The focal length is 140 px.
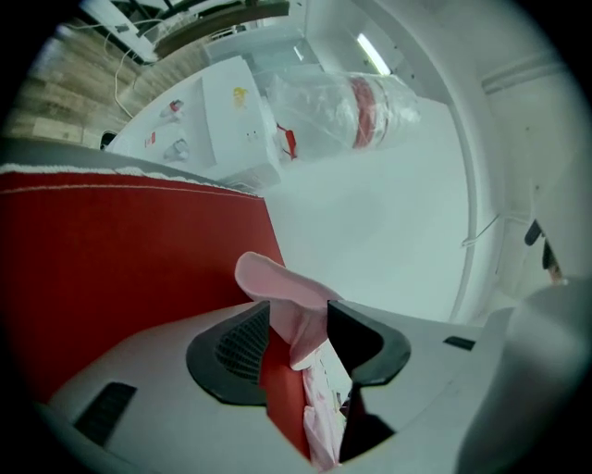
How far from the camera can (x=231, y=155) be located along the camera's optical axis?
0.694 feet

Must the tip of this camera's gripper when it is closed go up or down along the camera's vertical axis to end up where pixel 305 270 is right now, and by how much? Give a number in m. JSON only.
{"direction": "down", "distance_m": 0.103}

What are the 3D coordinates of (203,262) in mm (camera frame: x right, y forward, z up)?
(-88, 113, -26)

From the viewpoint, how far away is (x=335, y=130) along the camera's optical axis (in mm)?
286

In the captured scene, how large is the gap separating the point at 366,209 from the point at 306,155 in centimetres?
35.0

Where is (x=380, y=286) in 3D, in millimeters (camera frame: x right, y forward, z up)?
(425, 651, -275)

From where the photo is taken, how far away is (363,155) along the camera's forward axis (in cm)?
51.6

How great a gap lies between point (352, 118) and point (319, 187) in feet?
0.933

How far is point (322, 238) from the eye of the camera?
0.567 m

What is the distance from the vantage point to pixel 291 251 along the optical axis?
56.5cm

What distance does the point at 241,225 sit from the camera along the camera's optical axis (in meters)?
0.234

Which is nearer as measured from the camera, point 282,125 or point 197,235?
point 197,235

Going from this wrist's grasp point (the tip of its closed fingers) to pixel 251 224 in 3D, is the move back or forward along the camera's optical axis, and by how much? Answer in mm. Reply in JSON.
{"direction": "forward", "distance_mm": 177}

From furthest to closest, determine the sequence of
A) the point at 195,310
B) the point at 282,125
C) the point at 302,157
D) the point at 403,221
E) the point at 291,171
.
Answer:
the point at 403,221 > the point at 291,171 > the point at 302,157 > the point at 282,125 > the point at 195,310

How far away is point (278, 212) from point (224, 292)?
0.426 metres

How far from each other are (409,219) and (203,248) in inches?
31.59

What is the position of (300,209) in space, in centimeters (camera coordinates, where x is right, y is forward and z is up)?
(0.2, 53.6, 9.6)

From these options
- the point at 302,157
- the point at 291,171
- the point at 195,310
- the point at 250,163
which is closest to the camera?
the point at 195,310

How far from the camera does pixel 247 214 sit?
0.279 metres

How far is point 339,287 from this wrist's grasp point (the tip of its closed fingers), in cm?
57.7

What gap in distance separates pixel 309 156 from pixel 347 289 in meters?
0.587

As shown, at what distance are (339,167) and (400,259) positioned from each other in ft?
1.812

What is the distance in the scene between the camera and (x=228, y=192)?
0.673 feet

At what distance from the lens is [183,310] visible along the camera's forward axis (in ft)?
0.242

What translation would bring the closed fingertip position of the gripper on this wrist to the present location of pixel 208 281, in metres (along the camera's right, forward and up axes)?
(-0.091, 0.002, 0.010)

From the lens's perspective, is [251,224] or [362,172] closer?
[251,224]

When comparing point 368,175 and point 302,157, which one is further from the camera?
point 368,175
